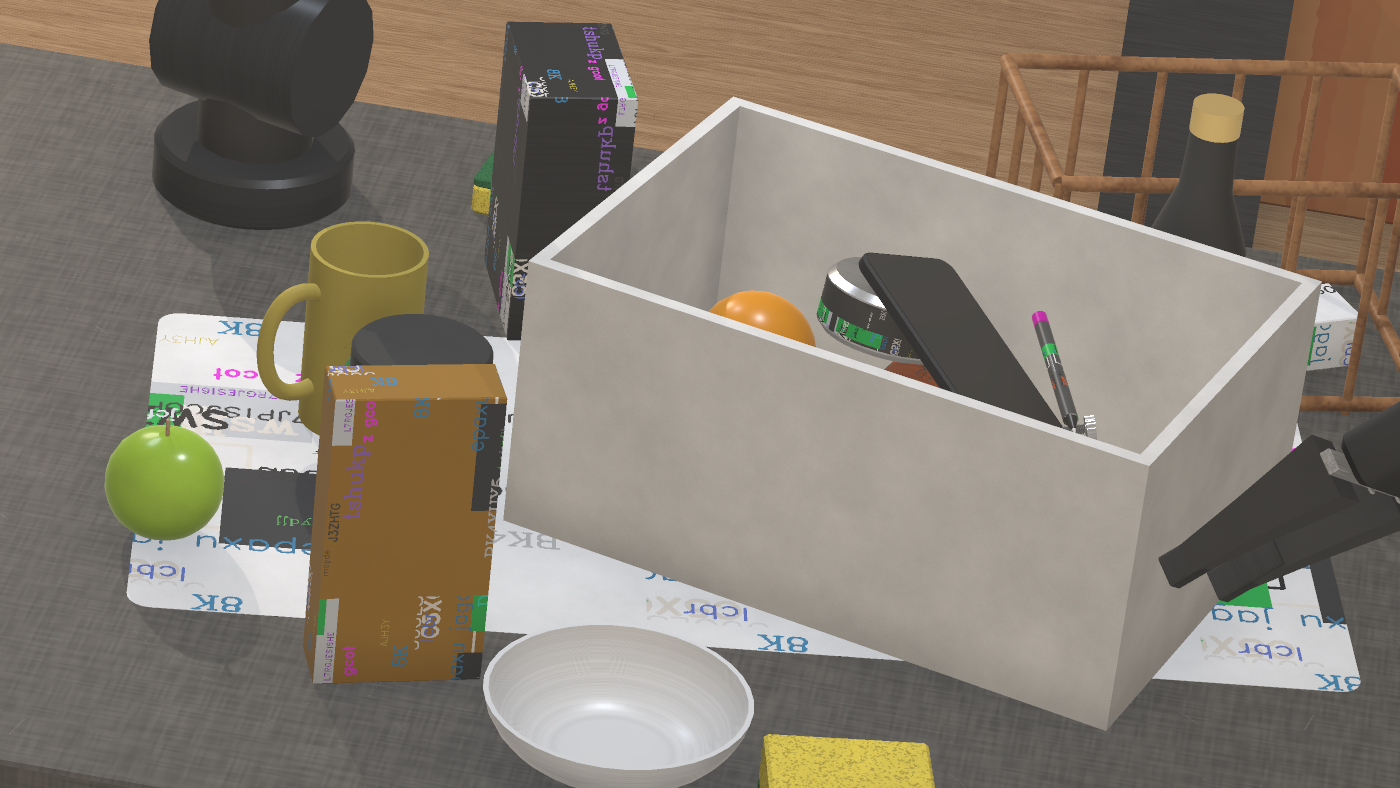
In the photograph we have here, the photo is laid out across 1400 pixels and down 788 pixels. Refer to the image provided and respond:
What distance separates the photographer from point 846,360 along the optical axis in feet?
10.027

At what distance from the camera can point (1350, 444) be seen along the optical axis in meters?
2.717

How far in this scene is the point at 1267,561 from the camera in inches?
110.14

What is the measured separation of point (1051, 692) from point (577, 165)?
48.0 cm

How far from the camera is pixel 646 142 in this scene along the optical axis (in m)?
5.155

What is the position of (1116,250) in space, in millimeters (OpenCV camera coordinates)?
(243, -84, 3240)

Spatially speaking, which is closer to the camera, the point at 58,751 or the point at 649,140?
the point at 58,751

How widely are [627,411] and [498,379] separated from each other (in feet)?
0.544

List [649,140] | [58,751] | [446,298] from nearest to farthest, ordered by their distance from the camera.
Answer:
[58,751] < [446,298] < [649,140]

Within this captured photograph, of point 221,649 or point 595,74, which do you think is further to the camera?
point 595,74

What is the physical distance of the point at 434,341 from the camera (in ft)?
10.443

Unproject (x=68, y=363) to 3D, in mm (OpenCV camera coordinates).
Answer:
(-376, -18, 3310)

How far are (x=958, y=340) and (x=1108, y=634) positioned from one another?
0.686ft

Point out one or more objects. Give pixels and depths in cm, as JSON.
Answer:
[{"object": "phone", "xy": [952, 333], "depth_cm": 315.3}, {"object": "box", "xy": [553, 145], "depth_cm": 332.6}]

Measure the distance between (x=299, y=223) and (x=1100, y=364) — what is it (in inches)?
21.17

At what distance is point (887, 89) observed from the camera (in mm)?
5305

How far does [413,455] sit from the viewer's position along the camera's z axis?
2.970m

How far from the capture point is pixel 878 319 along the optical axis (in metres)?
3.178
